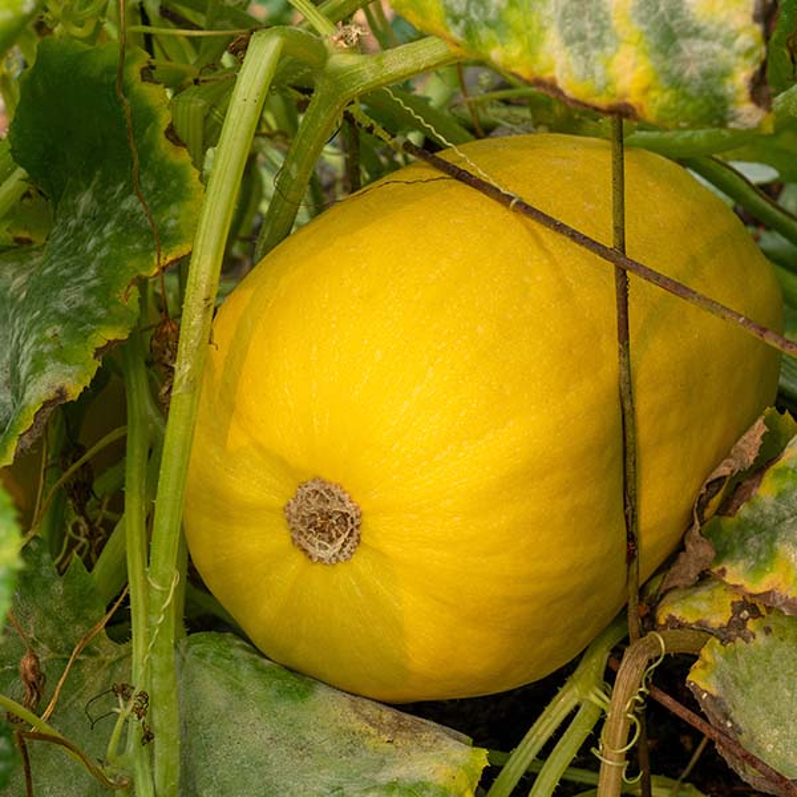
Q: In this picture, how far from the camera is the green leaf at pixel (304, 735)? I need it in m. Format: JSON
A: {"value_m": 0.780}
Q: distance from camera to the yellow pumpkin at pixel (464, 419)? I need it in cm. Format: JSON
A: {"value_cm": 74.1}
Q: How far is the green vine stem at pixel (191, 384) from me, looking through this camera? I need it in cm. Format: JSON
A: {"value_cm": 71.9}
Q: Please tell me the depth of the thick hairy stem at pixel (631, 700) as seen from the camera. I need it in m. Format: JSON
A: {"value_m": 0.790}
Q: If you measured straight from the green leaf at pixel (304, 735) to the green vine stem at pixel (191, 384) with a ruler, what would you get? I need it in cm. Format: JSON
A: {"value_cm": 15.3}
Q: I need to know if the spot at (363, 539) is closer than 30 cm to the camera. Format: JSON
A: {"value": false}
